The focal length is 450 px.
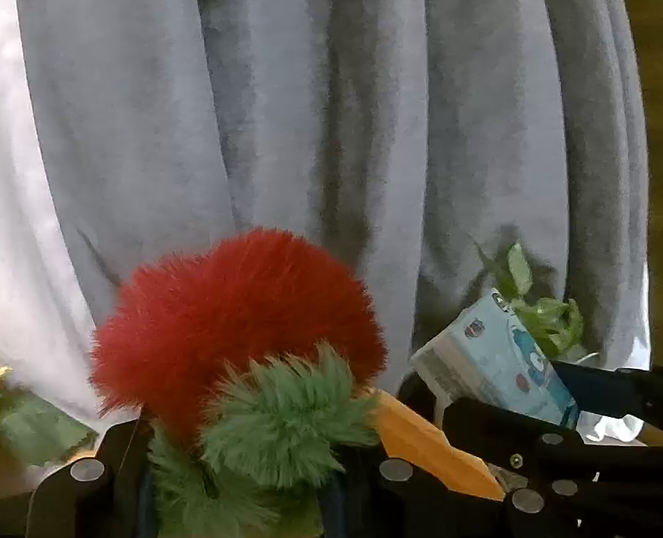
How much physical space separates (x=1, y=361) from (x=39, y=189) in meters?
0.154

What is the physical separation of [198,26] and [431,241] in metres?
0.344

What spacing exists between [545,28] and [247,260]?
0.469m

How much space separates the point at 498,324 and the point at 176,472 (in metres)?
0.125

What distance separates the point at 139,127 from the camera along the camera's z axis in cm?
29.0

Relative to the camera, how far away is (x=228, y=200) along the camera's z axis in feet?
1.107

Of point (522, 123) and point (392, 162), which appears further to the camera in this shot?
point (522, 123)

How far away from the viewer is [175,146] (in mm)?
301

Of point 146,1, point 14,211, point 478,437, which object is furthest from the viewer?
point 14,211

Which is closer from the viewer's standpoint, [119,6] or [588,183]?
[119,6]

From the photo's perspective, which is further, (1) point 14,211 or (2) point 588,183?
(2) point 588,183

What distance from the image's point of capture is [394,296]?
16.69 inches

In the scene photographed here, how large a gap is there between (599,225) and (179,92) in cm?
45.5

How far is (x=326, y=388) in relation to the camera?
83mm

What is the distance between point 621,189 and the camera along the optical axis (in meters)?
0.421

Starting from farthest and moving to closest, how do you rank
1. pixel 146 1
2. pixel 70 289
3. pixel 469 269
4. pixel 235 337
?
pixel 469 269, pixel 70 289, pixel 146 1, pixel 235 337

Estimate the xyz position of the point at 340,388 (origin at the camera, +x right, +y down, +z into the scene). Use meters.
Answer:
(0.002, 0.023, 0.084)

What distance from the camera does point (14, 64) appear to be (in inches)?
11.10

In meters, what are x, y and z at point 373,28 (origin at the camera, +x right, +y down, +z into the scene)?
(0.044, -0.203, 0.343)

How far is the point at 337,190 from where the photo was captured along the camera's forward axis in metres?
0.428

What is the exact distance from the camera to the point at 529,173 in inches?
17.52

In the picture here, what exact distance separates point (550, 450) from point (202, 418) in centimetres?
9.6

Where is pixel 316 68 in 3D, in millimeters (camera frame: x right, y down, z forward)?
(-9, -194, 408)
